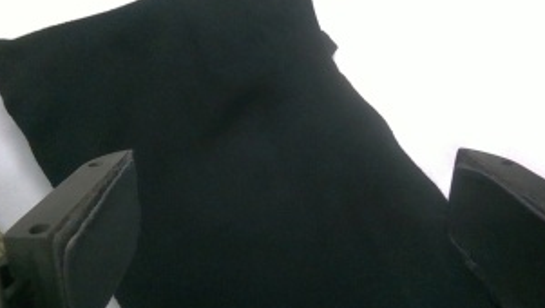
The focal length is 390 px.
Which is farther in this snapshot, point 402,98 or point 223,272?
point 402,98

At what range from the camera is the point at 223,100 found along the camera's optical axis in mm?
224

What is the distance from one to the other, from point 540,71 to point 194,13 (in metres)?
0.304

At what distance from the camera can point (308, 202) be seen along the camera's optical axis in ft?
0.763

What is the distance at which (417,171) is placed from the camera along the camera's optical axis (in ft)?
0.839

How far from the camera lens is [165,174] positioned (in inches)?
8.01

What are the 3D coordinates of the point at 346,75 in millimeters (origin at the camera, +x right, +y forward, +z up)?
(52, 280, 56)

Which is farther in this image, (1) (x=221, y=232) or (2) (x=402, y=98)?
(2) (x=402, y=98)

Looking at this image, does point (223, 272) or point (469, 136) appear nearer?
point (223, 272)

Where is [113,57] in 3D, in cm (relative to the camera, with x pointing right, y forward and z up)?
(-8.6, 20.8, 5.3)

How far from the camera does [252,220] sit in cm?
21.6

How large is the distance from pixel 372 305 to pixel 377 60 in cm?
17.1

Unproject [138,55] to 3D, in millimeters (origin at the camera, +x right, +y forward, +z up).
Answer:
(-74, 213, 55)

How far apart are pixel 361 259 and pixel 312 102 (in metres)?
0.101

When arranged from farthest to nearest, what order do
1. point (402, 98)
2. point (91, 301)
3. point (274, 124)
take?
point (402, 98)
point (274, 124)
point (91, 301)

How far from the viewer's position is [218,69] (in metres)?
0.225

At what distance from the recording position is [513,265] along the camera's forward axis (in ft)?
0.250

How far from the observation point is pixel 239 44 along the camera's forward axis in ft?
0.761

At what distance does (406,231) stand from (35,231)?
214 mm

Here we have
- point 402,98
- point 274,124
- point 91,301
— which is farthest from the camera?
point 402,98

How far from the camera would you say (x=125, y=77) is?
0.208m

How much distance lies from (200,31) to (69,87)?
3.09 inches

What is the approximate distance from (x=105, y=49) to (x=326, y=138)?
0.456 ft
